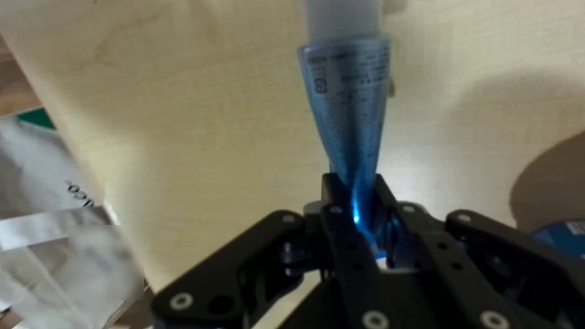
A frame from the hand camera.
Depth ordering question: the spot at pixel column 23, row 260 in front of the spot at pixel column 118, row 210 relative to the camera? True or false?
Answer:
False.
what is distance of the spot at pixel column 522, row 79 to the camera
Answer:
Looks like 21.2 centimeters.
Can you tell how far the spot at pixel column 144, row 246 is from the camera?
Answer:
Roughly 39.0 centimeters.
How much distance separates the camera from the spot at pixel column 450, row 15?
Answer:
20.5 centimeters or so.
